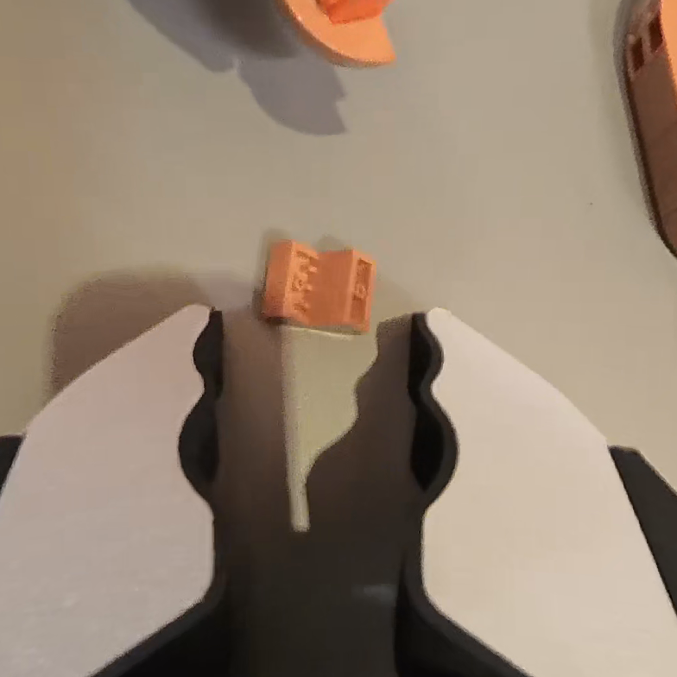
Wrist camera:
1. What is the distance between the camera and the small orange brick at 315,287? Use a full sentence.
From where the picture was taken, the small orange brick at 315,287 is about 14 cm away.
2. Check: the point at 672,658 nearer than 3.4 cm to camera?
No
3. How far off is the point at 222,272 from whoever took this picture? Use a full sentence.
The camera is separated from the point at 222,272 by 15 cm.
